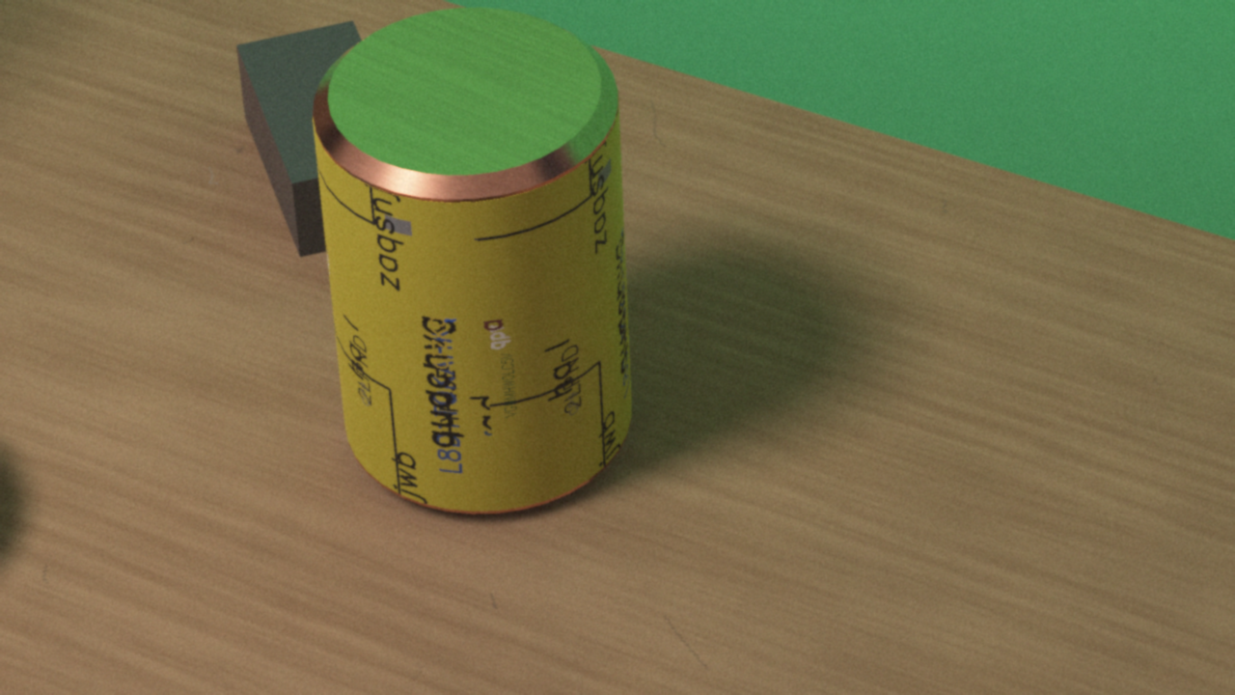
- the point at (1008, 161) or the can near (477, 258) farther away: The point at (1008, 161)
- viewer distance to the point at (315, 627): 1001 mm
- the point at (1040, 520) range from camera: 1021 mm
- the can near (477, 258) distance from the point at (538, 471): 73 mm
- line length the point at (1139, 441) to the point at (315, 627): 216 mm
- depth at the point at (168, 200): 1128 mm
